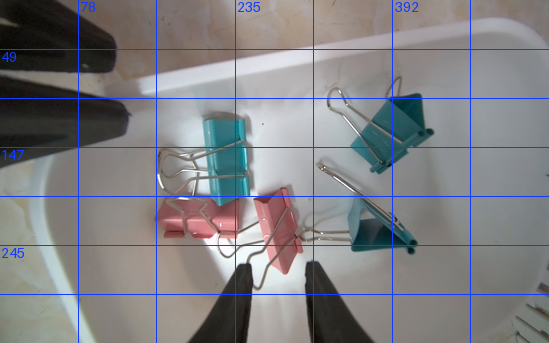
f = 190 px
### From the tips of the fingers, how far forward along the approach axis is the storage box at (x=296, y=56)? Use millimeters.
Approx. 27 mm

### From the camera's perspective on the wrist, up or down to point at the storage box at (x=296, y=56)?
Up

